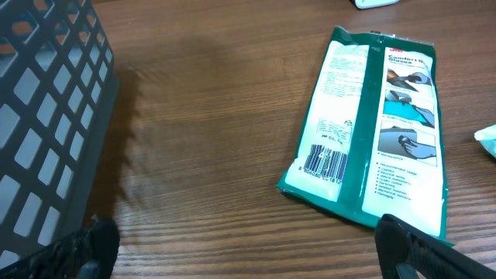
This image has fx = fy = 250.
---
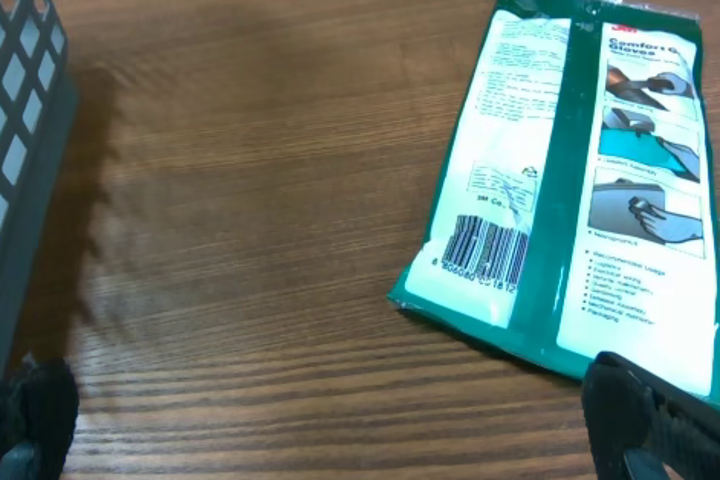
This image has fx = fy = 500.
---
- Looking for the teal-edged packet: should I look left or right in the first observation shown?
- right
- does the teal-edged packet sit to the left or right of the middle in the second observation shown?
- right
